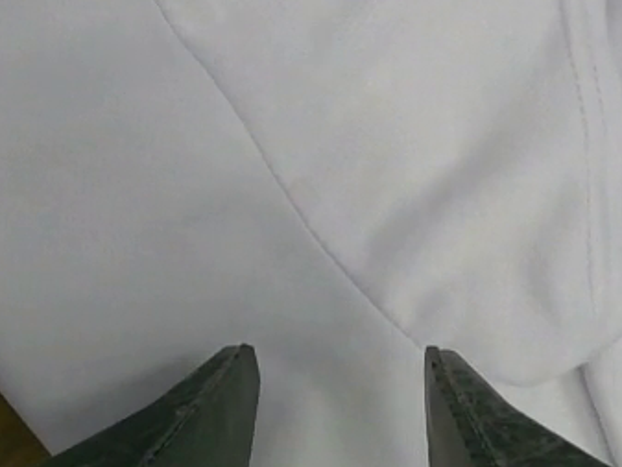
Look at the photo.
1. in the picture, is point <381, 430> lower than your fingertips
Yes.
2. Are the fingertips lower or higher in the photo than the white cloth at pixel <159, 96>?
Lower.
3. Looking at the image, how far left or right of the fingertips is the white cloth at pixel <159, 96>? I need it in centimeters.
3.8 cm left.
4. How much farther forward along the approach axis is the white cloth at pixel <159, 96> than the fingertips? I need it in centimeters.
4.4 cm.
